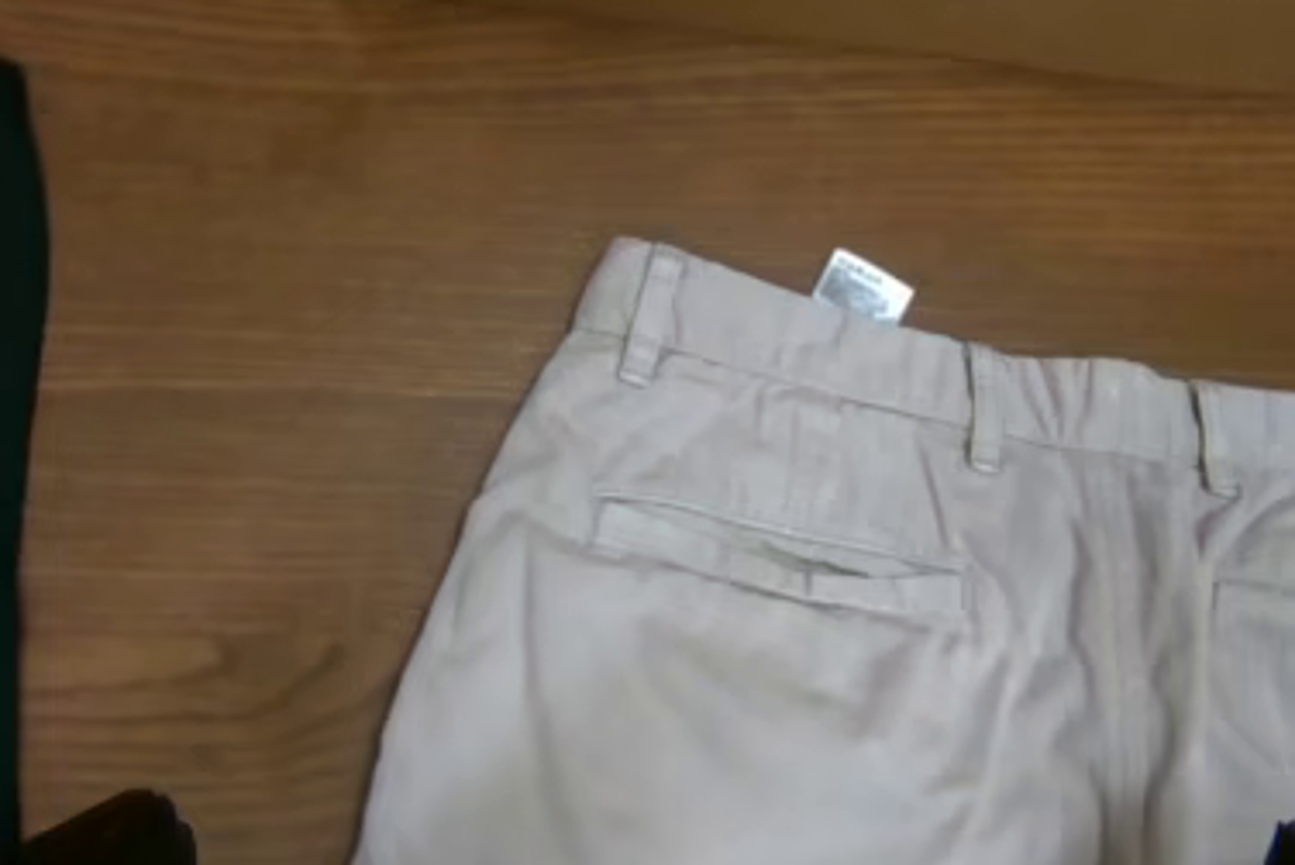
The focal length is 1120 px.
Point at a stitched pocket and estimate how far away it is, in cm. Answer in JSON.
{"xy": [811, 566], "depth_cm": 42.6}
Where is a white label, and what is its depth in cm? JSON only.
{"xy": [855, 284], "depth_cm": 45.7}
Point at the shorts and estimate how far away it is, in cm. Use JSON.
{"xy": [931, 625], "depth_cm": 43.0}
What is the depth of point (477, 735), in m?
0.389
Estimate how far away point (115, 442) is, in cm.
38.8
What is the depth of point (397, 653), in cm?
39.1
